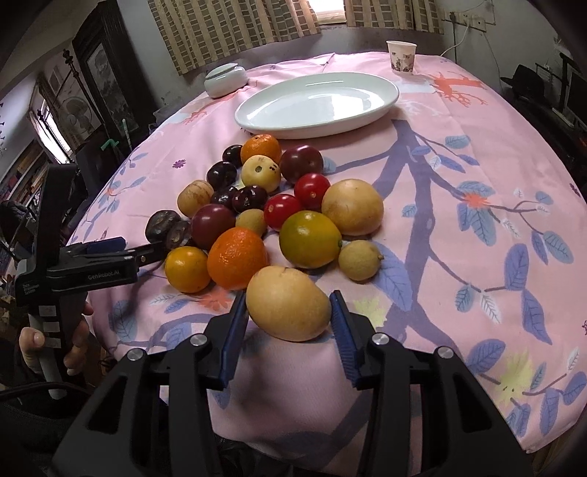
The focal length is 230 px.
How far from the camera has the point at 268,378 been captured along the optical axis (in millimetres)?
102

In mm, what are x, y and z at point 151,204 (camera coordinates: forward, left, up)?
(282, 204, 52)

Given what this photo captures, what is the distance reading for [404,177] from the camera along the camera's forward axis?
0.19 meters

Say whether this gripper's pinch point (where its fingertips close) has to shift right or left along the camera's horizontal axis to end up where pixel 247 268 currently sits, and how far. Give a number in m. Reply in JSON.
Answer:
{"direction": "left", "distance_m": 0.028}

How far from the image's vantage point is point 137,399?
1.64 inches

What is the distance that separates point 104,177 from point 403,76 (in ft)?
7.43

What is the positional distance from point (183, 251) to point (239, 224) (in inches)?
1.93

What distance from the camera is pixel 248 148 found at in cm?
22.5

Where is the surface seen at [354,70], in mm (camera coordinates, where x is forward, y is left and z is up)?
(435, -162, 426)

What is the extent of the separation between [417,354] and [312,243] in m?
0.09

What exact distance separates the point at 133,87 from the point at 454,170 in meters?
1.93

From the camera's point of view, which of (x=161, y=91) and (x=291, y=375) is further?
(x=161, y=91)

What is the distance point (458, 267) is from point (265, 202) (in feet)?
0.53

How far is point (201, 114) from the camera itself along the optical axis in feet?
1.62

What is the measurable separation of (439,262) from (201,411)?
157 mm

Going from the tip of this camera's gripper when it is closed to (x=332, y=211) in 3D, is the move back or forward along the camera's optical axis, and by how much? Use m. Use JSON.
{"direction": "forward", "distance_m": 0.026}

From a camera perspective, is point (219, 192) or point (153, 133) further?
point (153, 133)

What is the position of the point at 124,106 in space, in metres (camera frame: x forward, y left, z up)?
(1.128, 1.252, 1.009)

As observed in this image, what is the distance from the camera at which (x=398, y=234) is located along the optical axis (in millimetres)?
156

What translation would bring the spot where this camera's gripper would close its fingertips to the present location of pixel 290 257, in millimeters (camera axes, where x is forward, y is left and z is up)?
(21, 1, 25)

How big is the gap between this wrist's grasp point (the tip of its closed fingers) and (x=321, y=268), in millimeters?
37

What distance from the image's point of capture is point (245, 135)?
0.32 m

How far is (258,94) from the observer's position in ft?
1.17

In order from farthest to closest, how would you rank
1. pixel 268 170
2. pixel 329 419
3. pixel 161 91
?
pixel 161 91
pixel 268 170
pixel 329 419

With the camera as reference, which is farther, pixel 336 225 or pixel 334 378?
pixel 336 225

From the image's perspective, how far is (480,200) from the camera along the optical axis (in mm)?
145

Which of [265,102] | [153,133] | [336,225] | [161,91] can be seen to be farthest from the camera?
[161,91]
